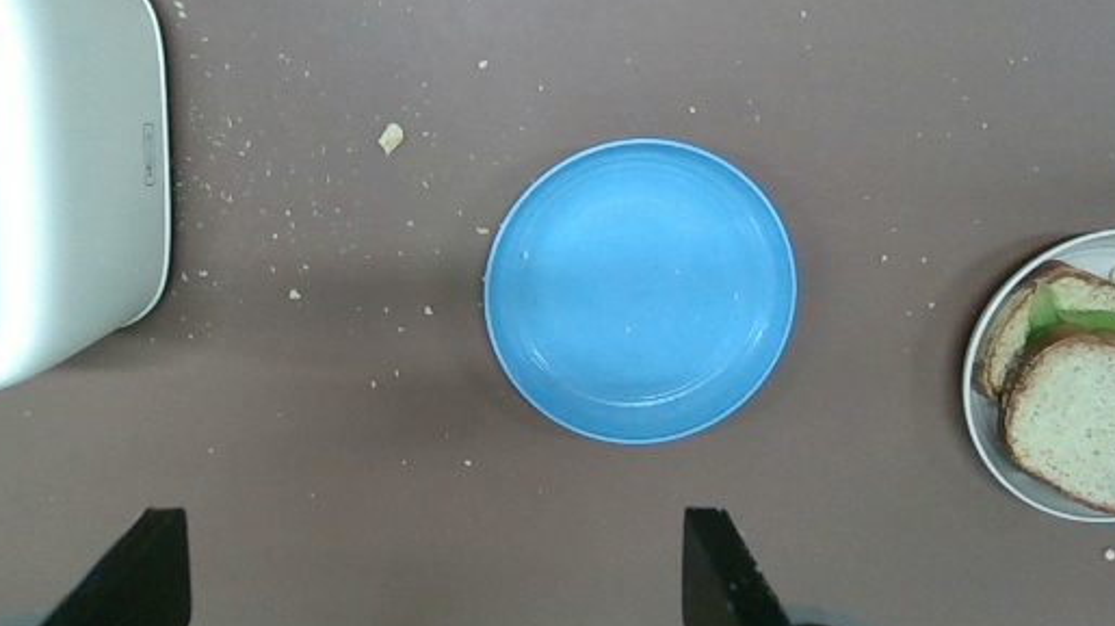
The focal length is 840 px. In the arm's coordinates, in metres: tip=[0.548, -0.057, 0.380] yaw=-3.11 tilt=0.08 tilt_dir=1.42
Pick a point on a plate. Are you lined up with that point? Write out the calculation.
Plate: pixel (641, 280)
Where the gripper would land: (484, 205)
Offset right in the picture ≈ 0.102 m
Offset up in the picture ≈ -0.051 m
Picture right, in the arm's axes = (cos(yaw), sin(yaw)) = (cos(-3.11), sin(-3.11)) = (-1.000, -0.032)
Picture up, in the arm's axes = (-sin(yaw), cos(yaw)) = (0.032, -1.000)
Move = offset right × picture right + offset up × picture up = 0.102 × (-1.000, -0.032) + (-0.051) × (0.032, -1.000) = (-0.104, 0.048) m
Goal = tip + move = (0.548, -0.057) + (-0.104, 0.048) = (0.444, -0.009) m
Length of the move = √((-0.104)² + 0.048²) = 0.115 m
Lined up (within 0.02 m)? 0.115 ≥ 0.02, so no
